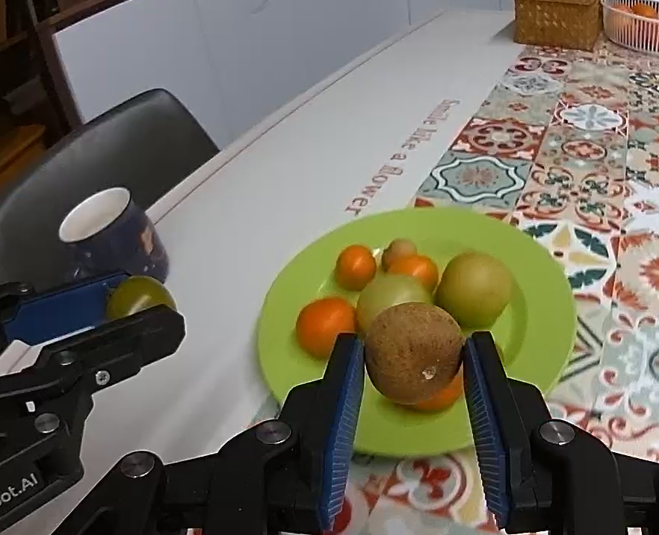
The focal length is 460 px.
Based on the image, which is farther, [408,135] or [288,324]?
[408,135]

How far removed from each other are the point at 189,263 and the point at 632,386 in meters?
0.388

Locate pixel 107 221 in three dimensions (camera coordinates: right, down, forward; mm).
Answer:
(-206, -36, 389)

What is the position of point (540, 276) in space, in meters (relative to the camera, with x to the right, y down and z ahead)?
(0.149, 0.008, 0.304)

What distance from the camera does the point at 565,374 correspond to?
0.261 metres

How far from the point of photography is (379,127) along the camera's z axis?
1.861 ft

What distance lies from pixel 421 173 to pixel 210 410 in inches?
12.26

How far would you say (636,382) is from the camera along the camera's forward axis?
24.0cm

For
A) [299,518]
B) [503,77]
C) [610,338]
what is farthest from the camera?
[503,77]

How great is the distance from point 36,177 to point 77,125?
1.741ft

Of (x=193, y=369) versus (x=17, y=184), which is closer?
(x=193, y=369)

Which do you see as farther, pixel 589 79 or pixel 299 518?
pixel 589 79

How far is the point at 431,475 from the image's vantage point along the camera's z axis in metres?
0.239

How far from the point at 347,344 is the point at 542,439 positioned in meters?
0.055

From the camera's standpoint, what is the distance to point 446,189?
43.6 centimetres

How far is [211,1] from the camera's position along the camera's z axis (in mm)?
1028

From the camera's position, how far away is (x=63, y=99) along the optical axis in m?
0.875

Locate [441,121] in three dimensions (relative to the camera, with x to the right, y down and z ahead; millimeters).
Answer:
(139, -185, 548)

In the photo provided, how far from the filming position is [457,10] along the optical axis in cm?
100.2

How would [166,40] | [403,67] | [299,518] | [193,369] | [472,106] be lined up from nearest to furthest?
1. [299,518]
2. [193,369]
3. [472,106]
4. [403,67]
5. [166,40]

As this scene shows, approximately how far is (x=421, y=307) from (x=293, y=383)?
0.183 metres

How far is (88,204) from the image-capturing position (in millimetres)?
397

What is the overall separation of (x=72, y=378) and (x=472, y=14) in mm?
1136
